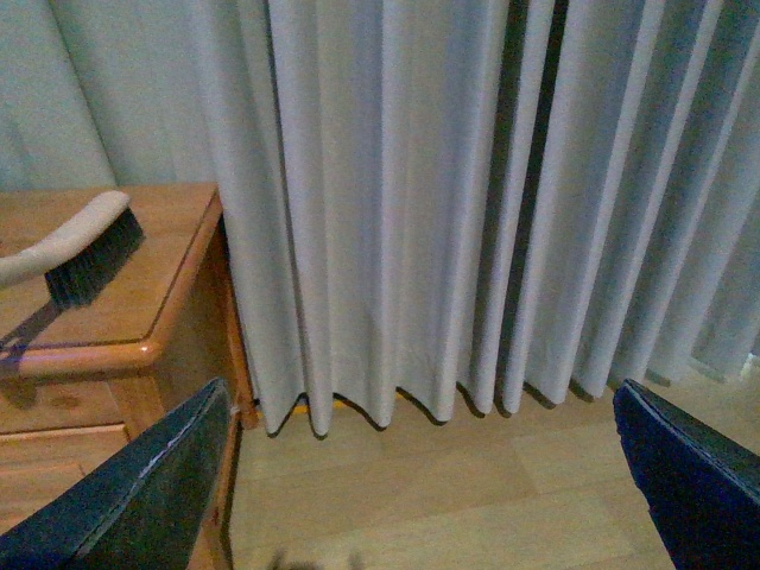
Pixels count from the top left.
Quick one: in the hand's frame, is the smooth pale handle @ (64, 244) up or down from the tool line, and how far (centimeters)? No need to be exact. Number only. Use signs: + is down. 10
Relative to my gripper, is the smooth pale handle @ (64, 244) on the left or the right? left
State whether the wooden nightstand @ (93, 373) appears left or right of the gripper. left
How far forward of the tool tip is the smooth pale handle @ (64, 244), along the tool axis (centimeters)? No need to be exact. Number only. 29
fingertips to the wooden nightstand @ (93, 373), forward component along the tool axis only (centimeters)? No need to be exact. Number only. 24
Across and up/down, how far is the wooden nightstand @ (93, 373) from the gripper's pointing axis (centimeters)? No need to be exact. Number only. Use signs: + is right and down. [-26, 20]
